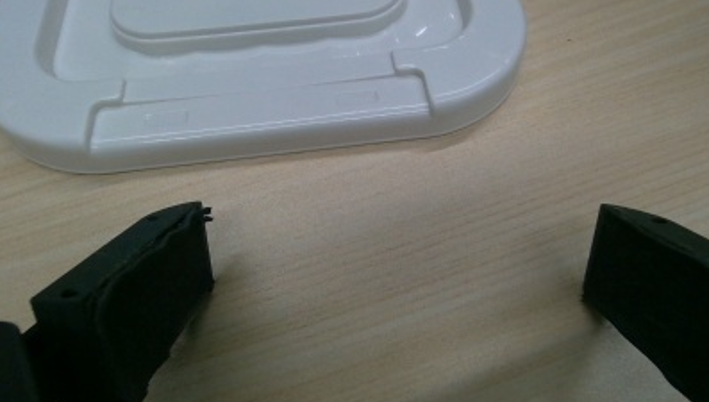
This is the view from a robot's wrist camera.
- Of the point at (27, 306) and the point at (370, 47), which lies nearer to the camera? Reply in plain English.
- I'd say the point at (27, 306).
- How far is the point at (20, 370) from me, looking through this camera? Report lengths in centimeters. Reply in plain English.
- Approximately 4.9 cm.
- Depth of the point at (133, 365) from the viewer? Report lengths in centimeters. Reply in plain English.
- It's roughly 6.2 cm from the lens.
